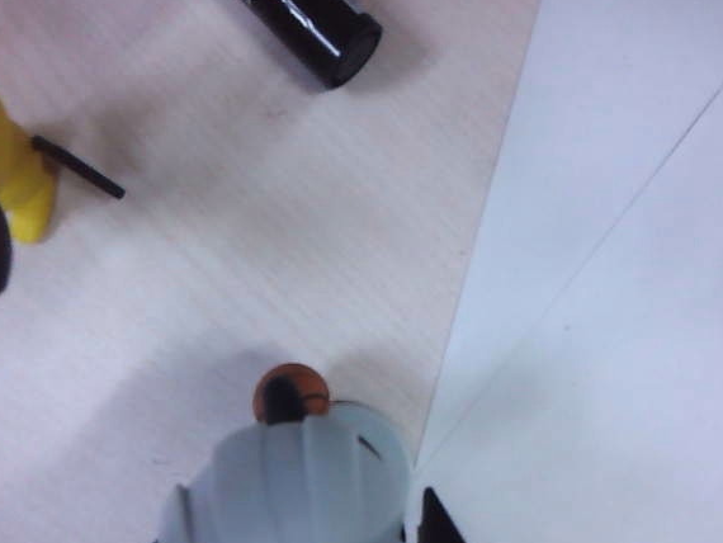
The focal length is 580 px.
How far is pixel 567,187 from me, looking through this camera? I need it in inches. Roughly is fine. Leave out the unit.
5

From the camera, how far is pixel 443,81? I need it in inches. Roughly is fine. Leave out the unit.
5

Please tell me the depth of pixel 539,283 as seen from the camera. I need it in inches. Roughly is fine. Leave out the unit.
5

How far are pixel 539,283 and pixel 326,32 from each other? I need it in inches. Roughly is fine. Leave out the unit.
3

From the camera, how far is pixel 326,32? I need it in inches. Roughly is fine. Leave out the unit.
5

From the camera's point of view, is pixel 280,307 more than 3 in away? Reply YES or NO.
YES

